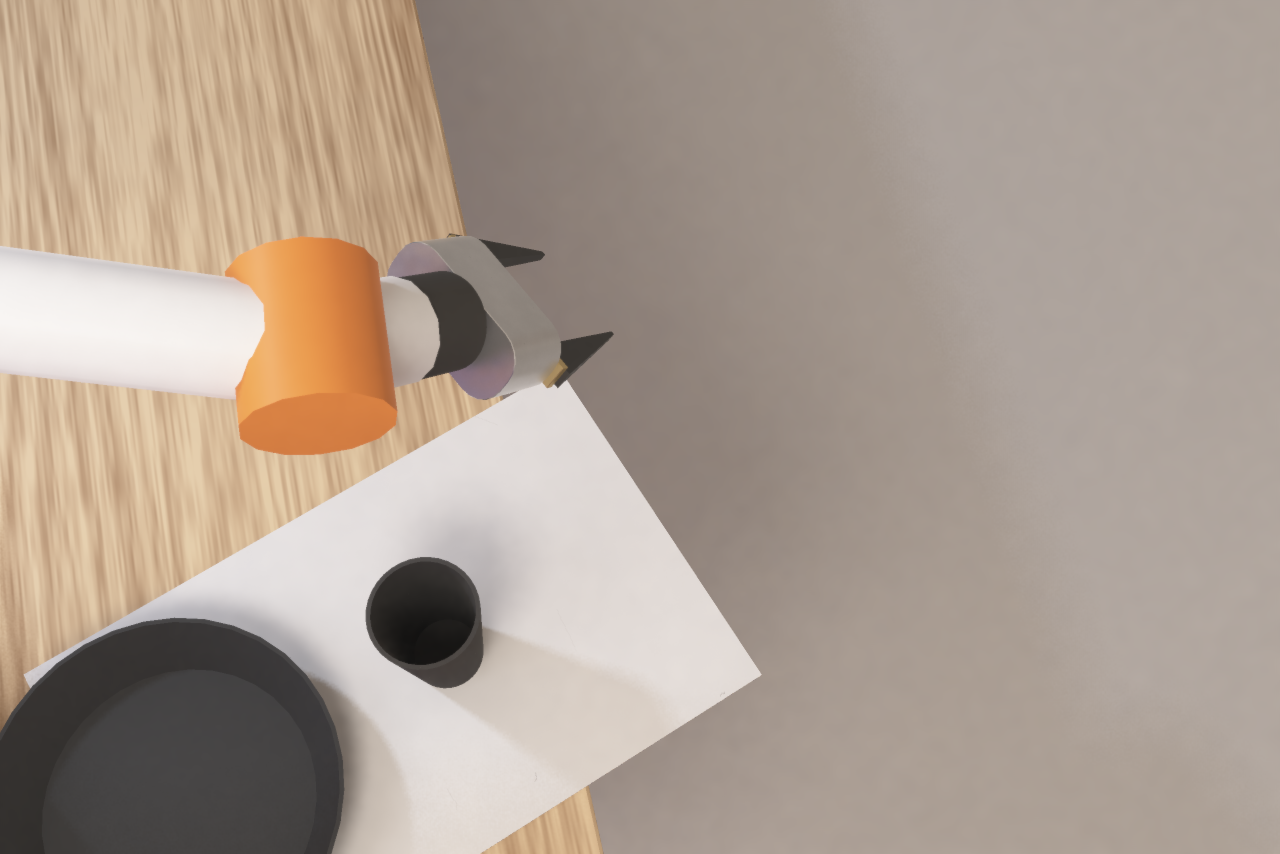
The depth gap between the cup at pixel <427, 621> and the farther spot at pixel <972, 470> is 769 mm.
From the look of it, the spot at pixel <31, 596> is 1068 mm from the camera.
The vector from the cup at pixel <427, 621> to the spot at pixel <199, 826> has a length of 203 mm.
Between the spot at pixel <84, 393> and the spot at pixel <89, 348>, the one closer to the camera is the spot at pixel <89, 348>.
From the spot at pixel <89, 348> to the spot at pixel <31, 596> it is 410 mm.
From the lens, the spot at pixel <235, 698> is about 1034 mm away.
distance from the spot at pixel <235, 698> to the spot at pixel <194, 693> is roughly 29 mm
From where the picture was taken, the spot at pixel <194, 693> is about 1036 mm away.
